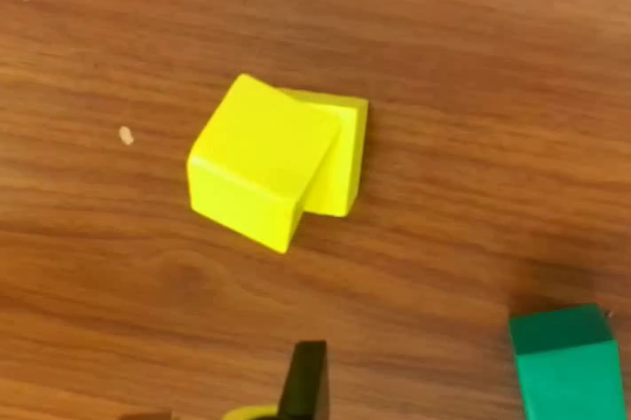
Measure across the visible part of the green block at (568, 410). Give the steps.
Real size ≈ 2.8 cm
Edges: (526, 417), (623, 401)
Size in pixels = sqrt((623 - 526)^2 + (417 - 401)^2) = 98 px
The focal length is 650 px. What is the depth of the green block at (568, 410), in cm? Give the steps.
Distance = focal length * real size / size in pixels = 650 * 2.8 / 98 = 18.6 cm
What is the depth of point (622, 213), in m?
0.203
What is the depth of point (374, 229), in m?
0.212
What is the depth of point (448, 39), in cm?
19.1
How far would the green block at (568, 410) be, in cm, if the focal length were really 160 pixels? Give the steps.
Distance = focal length * real size / size in pixels = 160 * 2.8 / 98 = 4.6 cm
